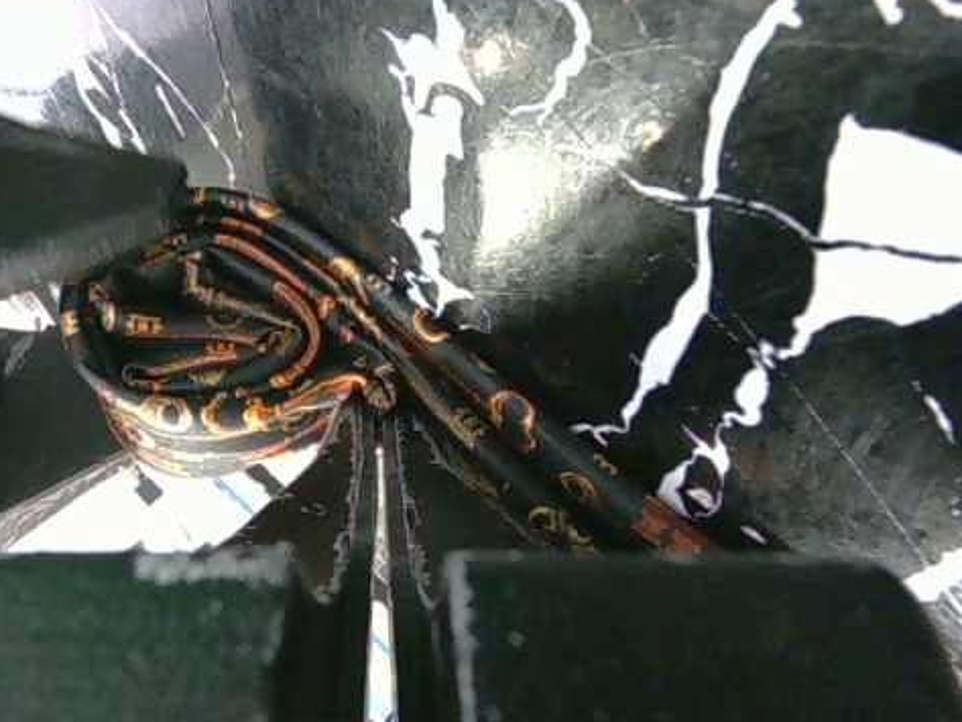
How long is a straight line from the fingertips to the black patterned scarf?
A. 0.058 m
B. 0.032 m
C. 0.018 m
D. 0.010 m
B
